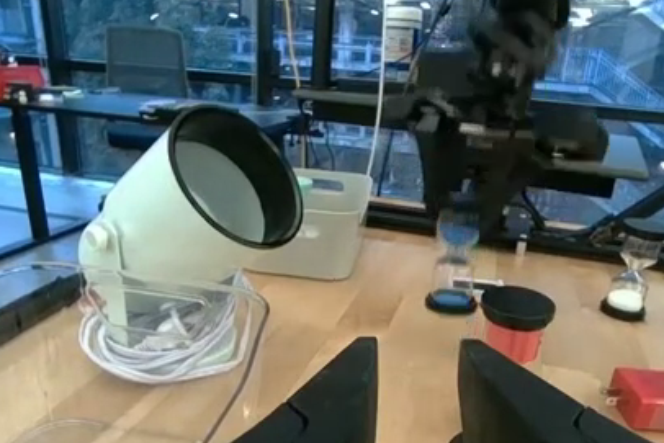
Prompt: Shift needed to aim at the red plug block at (661, 401), excluding any forward motion?
Response: right: 199 millimeters and down: 160 millimeters

Prompt: Tell me how far into the scene the red plug block at (661, 401) sits, measured from the camera.
Response: 373 millimeters

